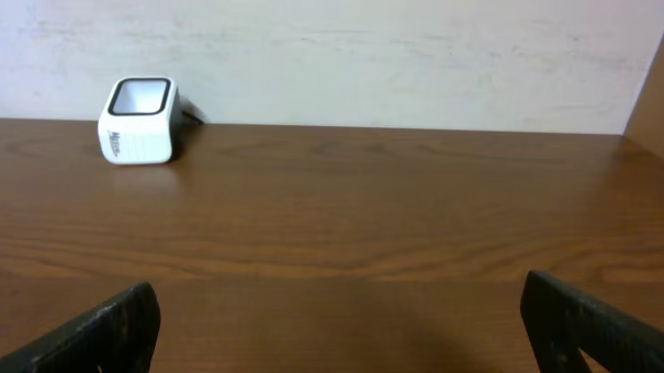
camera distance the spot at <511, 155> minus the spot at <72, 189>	10.8 centimeters
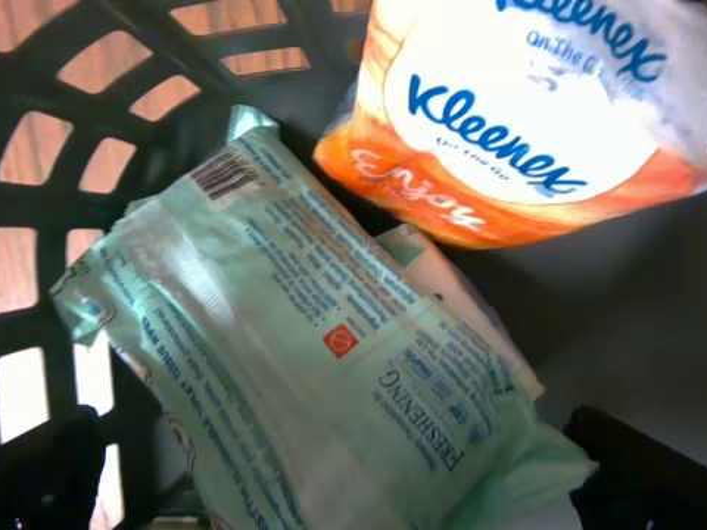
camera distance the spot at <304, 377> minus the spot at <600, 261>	-5.0 centimeters
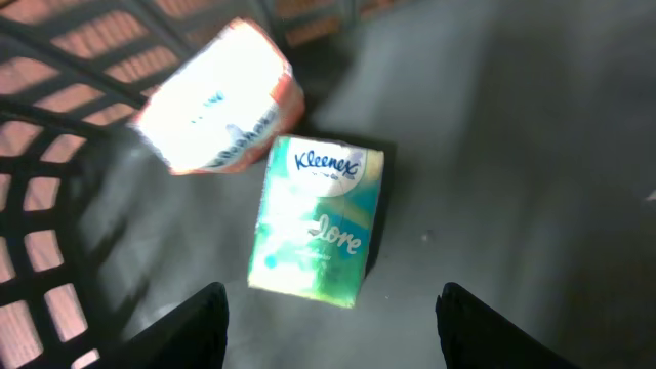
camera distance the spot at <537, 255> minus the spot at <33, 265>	2.5 centimeters
